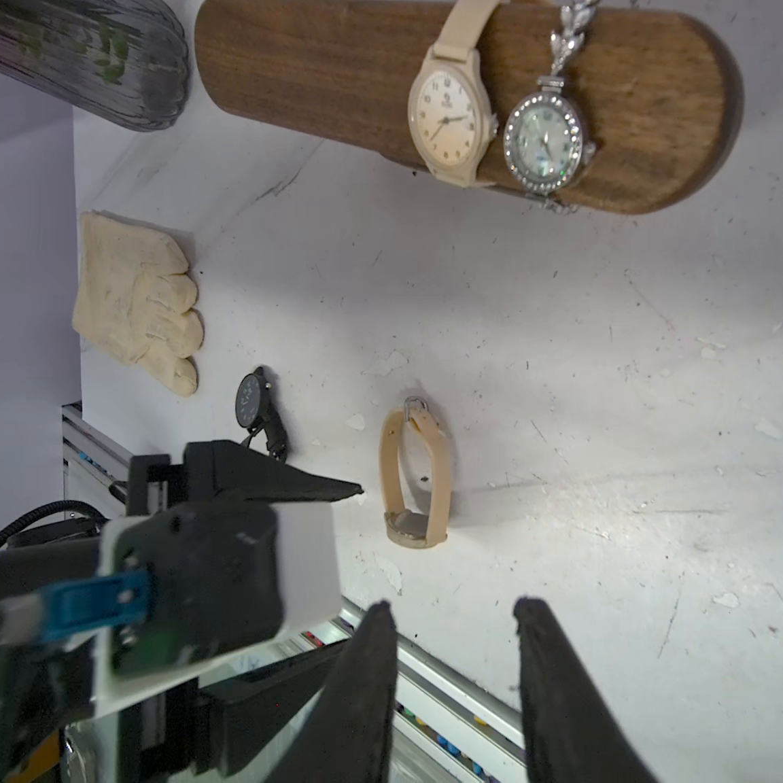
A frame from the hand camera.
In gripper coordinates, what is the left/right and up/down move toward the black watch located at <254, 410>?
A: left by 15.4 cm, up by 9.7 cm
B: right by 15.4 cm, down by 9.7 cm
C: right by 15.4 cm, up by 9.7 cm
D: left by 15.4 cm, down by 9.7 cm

D

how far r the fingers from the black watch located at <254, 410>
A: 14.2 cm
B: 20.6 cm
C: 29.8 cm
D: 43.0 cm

C

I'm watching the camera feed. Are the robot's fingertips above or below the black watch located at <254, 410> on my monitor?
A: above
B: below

B

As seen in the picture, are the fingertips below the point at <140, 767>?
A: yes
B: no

B

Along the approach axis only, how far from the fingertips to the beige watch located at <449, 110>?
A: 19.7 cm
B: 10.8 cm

B

